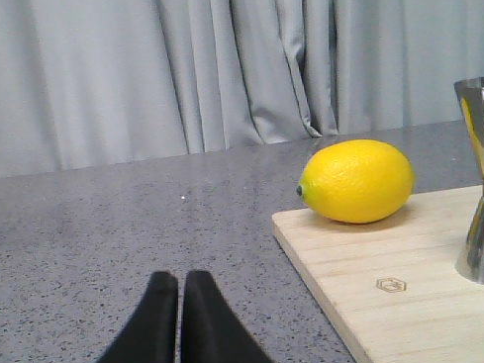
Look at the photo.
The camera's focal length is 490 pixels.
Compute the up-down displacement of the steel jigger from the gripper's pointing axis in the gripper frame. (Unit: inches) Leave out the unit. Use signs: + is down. -0.6
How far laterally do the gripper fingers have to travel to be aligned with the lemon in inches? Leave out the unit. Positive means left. -5.2
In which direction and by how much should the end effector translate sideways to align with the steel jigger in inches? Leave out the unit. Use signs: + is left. -6.4
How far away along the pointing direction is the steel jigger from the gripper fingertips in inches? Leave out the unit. 6.5
